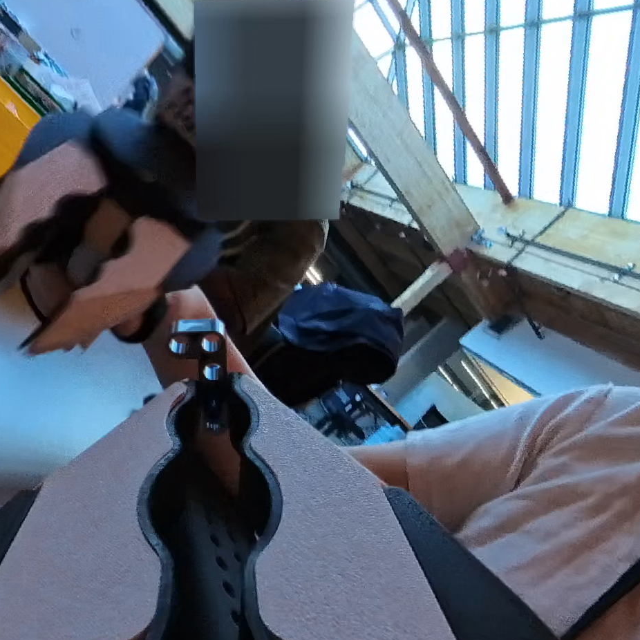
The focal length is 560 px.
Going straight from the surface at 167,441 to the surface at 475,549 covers 0.360 m.
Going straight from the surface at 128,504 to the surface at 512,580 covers 0.350 m.
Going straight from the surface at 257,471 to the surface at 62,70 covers 4.106 m.
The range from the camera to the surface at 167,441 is 0.101 m.
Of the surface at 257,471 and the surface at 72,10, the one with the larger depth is the surface at 72,10.
